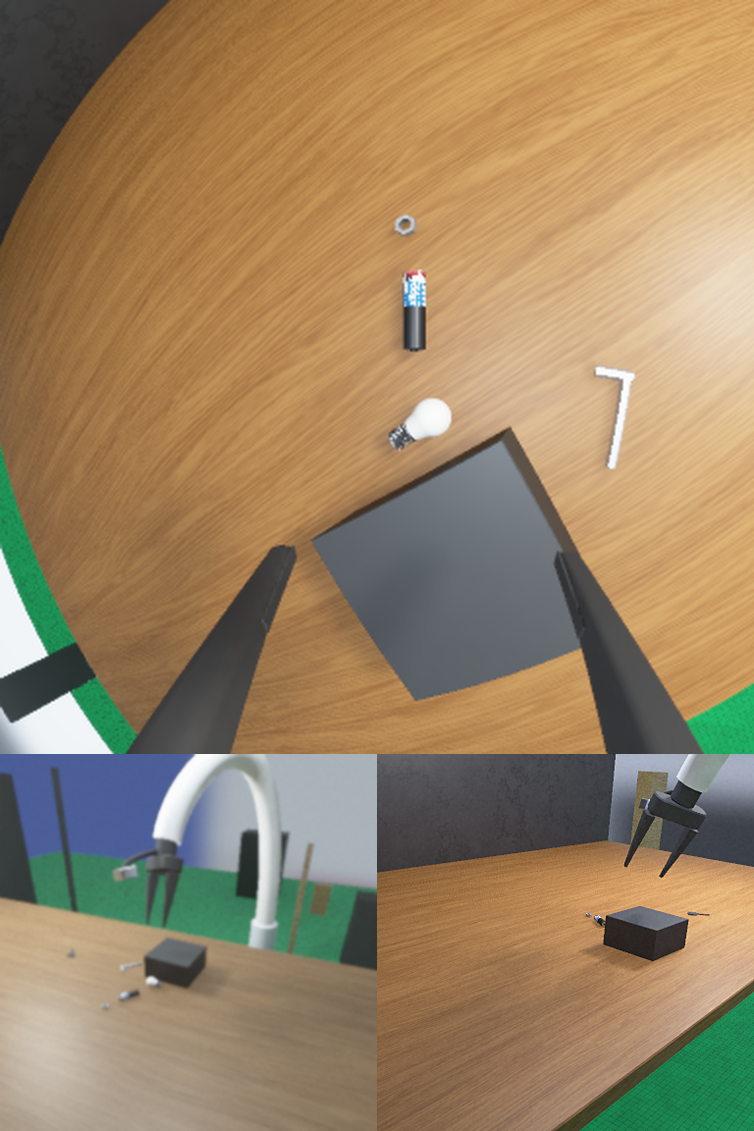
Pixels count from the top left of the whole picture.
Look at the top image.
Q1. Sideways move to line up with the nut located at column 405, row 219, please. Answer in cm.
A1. Left 1.7 cm.

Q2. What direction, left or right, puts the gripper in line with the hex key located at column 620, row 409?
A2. Right.

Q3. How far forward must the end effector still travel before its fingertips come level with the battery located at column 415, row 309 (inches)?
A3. 6.4 in.

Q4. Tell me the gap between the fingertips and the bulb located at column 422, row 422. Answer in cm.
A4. 13.1 cm.

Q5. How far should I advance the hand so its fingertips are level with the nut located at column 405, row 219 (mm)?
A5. 194 mm.

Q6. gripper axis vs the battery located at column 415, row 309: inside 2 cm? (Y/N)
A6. N.

